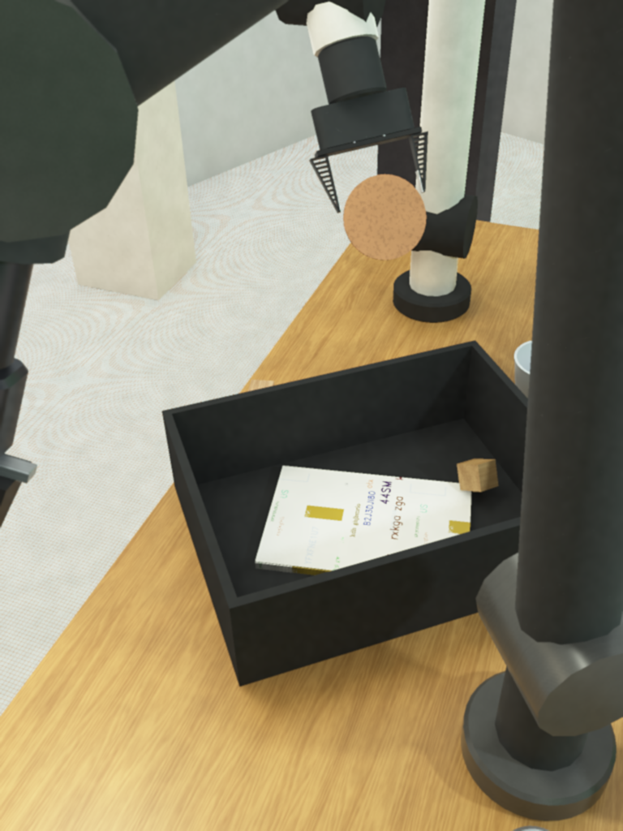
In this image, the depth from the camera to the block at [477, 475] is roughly 99.1 cm.
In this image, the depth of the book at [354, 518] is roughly 98.8 cm.
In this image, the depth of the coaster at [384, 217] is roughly 95.9 cm.
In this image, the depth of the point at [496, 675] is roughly 79.9 cm.
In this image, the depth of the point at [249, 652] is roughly 80.7 cm.
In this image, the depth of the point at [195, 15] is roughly 32.9 cm.
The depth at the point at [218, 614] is 87.4 cm.
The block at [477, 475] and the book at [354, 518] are 15.0 cm apart.
